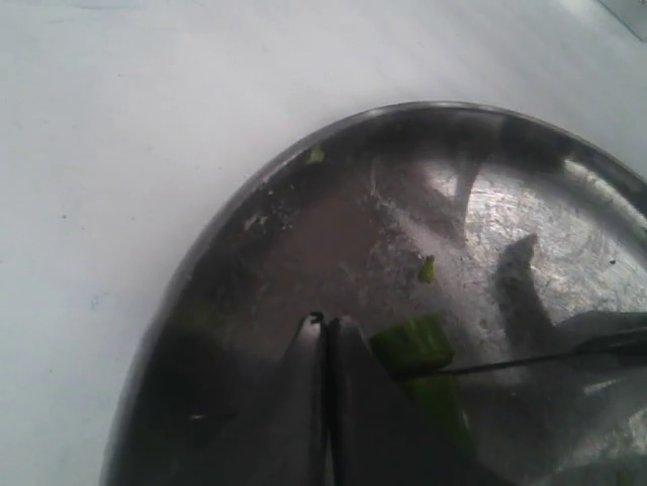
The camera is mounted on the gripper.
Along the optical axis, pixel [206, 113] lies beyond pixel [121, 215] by 0.025 metres.
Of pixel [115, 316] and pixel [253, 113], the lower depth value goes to pixel [115, 316].
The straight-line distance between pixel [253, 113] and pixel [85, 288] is 0.080 metres.
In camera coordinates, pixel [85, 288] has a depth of 0.130 metres.
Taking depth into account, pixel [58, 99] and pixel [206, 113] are 0.043 metres apart.
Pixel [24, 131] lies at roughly 0.141 metres from the camera.
